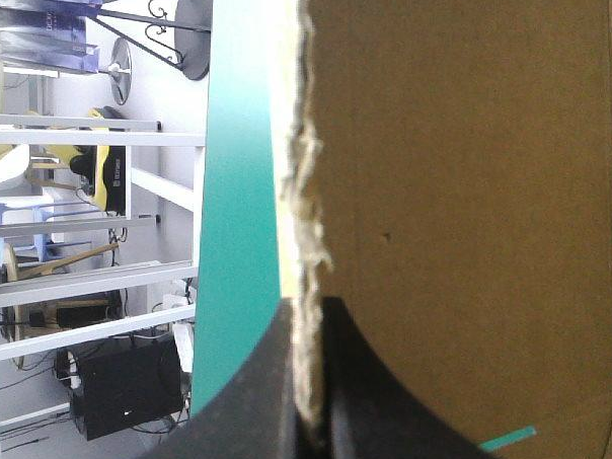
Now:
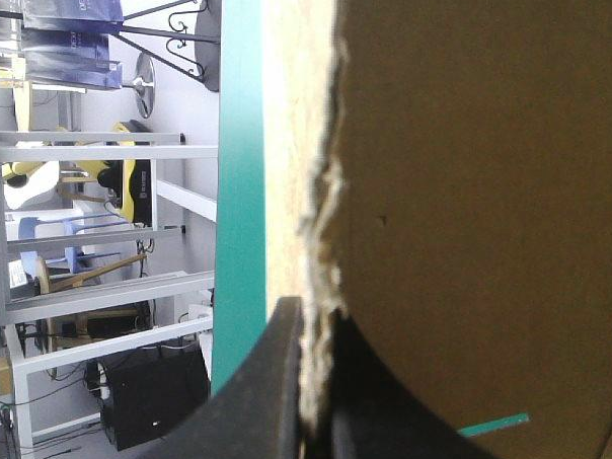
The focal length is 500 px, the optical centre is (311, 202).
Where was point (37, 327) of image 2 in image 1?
[4, 316]
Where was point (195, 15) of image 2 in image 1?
[175, 2]
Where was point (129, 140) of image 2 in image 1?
[103, 126]
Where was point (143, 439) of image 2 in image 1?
[114, 429]
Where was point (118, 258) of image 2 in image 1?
[88, 247]
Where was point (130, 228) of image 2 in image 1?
[102, 216]
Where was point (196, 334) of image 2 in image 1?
[169, 324]
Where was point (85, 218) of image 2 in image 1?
[55, 205]
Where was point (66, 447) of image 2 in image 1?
[33, 437]
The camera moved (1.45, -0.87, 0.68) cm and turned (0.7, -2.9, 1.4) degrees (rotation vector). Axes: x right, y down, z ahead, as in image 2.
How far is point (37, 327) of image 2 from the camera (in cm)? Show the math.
In image 1: (4, 316)
Lens distortion: small
With the camera's turn undone = (4, 316) rotated by (-0.7, 2.9, -1.4) degrees = (40, 326)
Parallax in x = 40 − 37 = 3 px, too small to triangulate
Depth by eye ≈ 319.6 cm
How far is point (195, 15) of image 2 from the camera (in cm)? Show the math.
In image 1: (175, 2)
Lens distortion: small
With the camera's turn undone = (175, 2) rotated by (-0.7, 2.9, -1.4) degrees = (198, 15)
Parallax in x = 198 − 195 = 3 px, too small to triangulate
Depth by eye ≈ 267.8 cm
